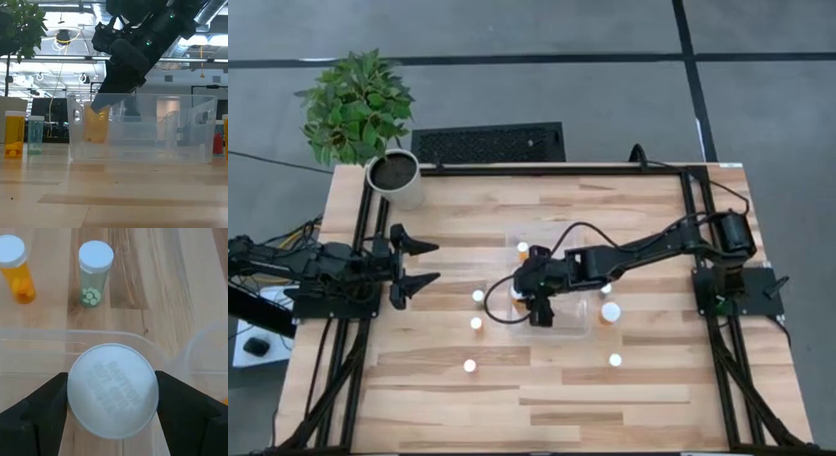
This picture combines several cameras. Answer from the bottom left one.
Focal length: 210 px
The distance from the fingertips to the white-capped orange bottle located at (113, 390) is 1.6 cm.
